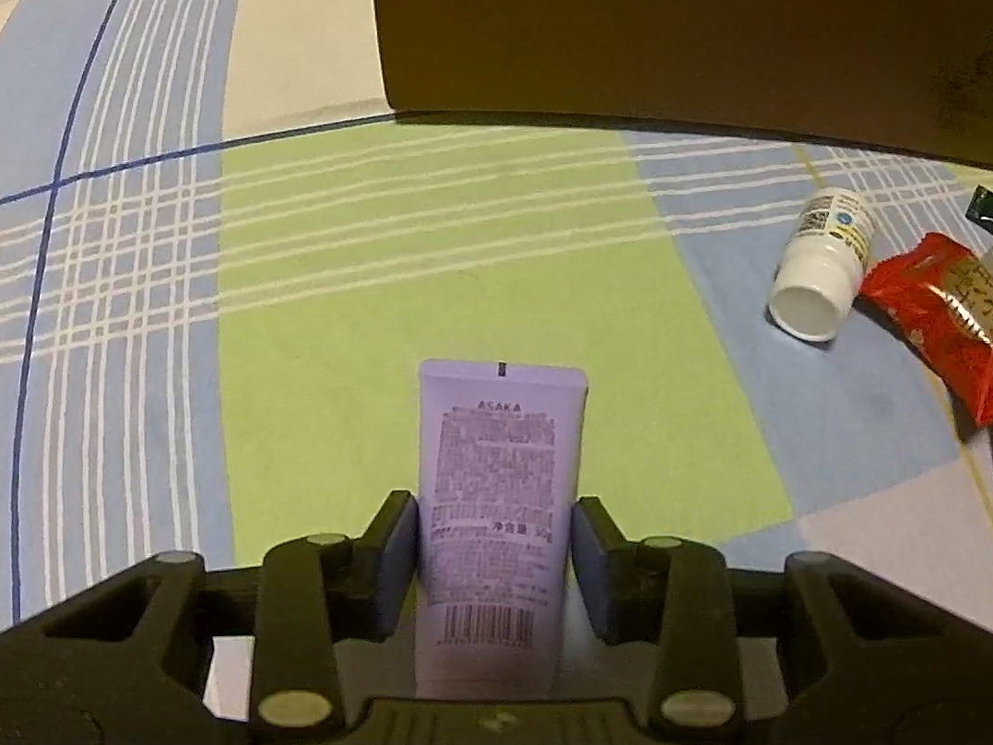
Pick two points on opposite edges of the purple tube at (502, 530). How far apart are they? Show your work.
True size ≈ 3.0 cm
Opposite edges: (420, 529), (567, 531)
Size in the image = √((567 − 420)² + (531 − 529)²) = 147 px
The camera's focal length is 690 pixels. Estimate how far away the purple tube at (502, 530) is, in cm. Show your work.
Distance = focal length × true size / size in the image = 690 × 3.0 / 147 = 14.1 cm
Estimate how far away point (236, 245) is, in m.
0.21
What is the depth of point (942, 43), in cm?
19.2
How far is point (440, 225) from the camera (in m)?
0.22
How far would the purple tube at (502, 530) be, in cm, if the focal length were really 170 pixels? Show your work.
Distance = focal length × true size / size in the image = 170 × 3.0 / 147 = 3.5 cm
